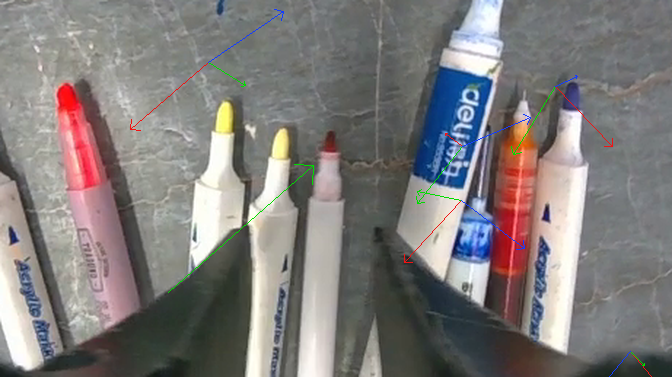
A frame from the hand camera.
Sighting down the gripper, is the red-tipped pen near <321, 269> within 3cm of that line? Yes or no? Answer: yes
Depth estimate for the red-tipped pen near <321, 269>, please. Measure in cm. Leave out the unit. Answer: 16.6
